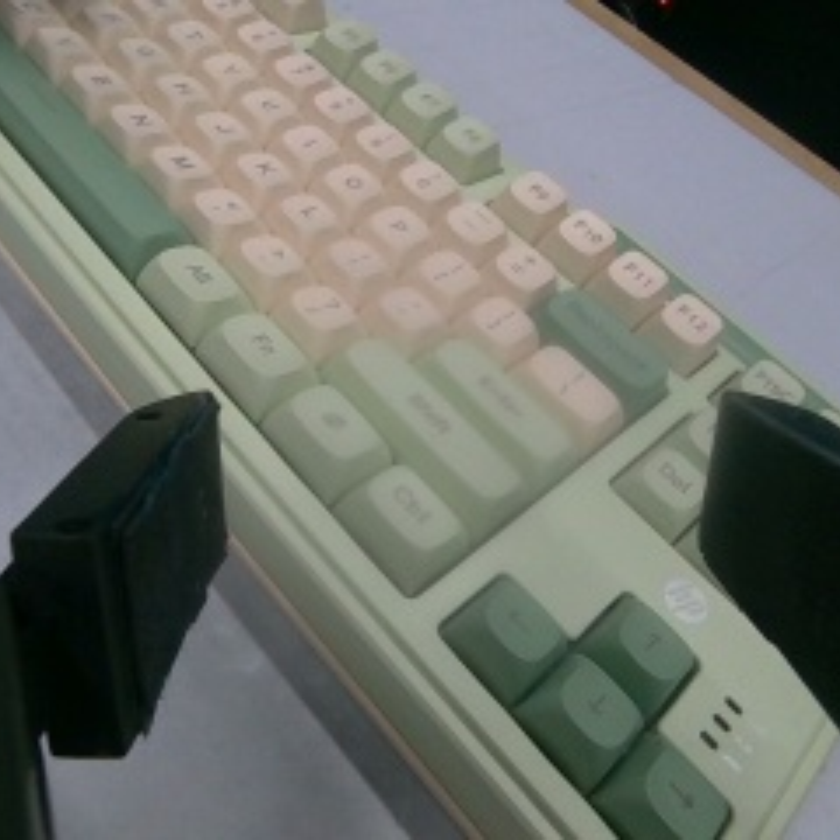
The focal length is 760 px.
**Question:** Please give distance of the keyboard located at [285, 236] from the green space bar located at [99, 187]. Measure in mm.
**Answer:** That's roughly 44mm.

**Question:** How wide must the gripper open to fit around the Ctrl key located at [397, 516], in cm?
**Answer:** Somewhere near 2.2cm.

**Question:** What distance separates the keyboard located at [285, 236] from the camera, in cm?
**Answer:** 18.9cm, roughly.

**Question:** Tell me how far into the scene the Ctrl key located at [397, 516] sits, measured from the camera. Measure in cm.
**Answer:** About 14.4cm from the camera.

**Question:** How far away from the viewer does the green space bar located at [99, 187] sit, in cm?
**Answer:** It's 17.6cm away.

